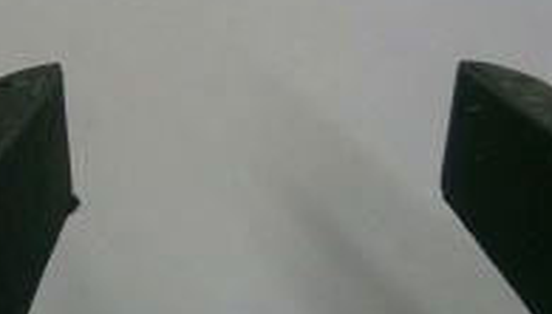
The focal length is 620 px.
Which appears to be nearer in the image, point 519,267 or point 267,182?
point 519,267

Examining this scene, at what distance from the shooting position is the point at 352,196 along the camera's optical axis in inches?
6.64

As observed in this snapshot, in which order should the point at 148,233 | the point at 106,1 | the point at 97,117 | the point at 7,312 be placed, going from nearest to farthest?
the point at 7,312 → the point at 148,233 → the point at 97,117 → the point at 106,1

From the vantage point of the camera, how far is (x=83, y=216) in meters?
0.183

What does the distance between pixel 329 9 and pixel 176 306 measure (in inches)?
4.19

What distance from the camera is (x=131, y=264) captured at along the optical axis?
0.172 m

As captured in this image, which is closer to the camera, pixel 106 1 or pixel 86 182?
pixel 86 182

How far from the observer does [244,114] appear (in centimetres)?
18.9

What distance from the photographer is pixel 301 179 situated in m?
0.174

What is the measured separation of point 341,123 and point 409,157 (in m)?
0.022

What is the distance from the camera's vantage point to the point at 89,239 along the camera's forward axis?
17.9 cm

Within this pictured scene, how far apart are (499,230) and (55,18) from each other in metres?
0.192

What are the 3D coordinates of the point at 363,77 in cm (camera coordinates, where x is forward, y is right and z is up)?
(18.7, 2.6, 2.4)

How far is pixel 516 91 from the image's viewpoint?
9.3cm

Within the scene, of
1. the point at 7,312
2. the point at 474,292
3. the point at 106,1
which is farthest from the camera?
the point at 106,1

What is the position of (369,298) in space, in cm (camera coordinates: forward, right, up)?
(15.5, 2.2, -3.4)

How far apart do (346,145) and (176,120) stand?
0.055 m

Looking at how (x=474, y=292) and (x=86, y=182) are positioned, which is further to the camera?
(x=86, y=182)

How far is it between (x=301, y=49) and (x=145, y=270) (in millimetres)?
84

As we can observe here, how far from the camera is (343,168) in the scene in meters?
0.173

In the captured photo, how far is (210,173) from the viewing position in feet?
0.595

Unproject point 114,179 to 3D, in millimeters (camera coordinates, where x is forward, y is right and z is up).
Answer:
(187, -50, -7)

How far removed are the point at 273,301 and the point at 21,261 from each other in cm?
8.7
